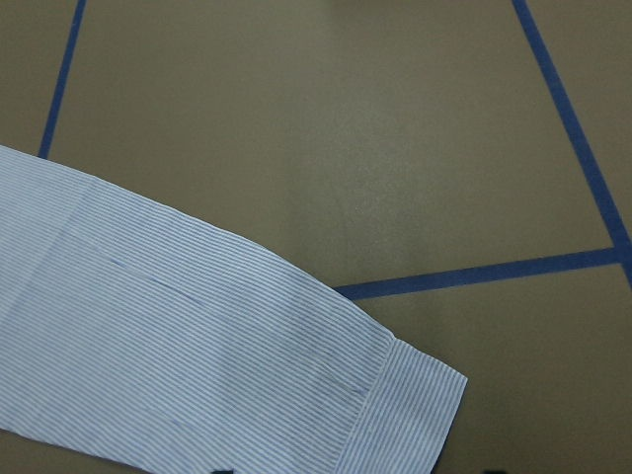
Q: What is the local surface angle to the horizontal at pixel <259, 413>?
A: About 9°
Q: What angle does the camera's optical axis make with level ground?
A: About 62°
